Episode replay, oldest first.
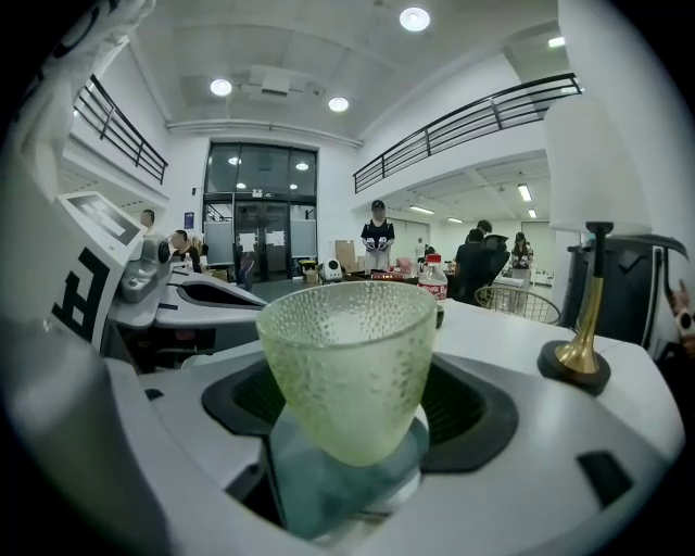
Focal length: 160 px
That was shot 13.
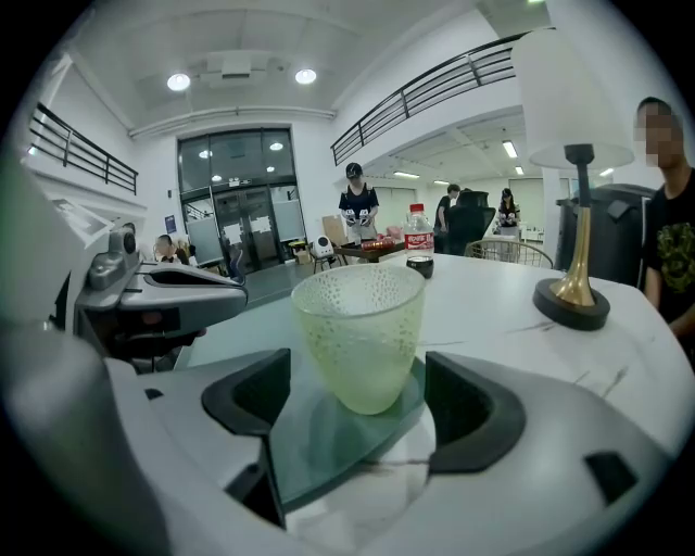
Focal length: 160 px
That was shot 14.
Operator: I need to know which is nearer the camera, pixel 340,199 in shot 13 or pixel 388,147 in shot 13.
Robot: pixel 388,147 in shot 13
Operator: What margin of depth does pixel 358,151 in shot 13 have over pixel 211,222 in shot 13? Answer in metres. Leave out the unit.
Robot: 1.41
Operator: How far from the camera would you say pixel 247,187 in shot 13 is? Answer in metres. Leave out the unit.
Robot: 4.12
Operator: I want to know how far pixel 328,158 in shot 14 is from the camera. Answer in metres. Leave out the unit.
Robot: 4.82
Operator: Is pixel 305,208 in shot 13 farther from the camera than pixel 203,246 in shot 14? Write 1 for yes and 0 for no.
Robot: 1
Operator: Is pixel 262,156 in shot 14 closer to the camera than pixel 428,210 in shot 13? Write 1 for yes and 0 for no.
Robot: 1
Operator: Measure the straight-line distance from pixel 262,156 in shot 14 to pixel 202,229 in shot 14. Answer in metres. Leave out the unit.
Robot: 2.80
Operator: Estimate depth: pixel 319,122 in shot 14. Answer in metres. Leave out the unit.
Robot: 4.31
